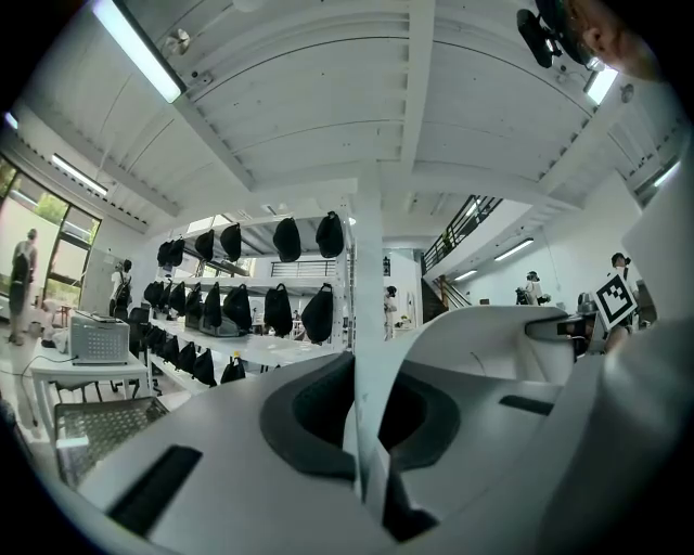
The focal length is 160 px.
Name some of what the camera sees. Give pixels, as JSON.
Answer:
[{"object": "cloth", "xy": [368, 358]}]

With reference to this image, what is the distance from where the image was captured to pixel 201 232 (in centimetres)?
103.7

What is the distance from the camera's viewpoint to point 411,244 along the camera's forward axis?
7418 mm

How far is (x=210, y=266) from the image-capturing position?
464.9 cm

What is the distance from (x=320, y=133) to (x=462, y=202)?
6.48m

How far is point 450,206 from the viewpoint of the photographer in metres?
6.14

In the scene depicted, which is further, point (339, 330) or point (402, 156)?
point (402, 156)

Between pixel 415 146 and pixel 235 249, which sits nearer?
pixel 235 249

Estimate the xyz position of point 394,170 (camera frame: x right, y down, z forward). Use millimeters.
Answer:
(481, -1121, 1561)

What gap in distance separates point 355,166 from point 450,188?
1079mm

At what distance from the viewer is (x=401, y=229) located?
23.453ft

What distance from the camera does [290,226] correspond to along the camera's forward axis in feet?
2.86

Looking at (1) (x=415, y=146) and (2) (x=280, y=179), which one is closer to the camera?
(1) (x=415, y=146)

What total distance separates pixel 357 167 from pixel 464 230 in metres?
3.87

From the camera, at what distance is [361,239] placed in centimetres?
138.8

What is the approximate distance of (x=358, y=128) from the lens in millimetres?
1218

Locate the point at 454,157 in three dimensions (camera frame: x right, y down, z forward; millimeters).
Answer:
(1145, -1273, 1373)

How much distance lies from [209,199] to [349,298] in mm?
2564
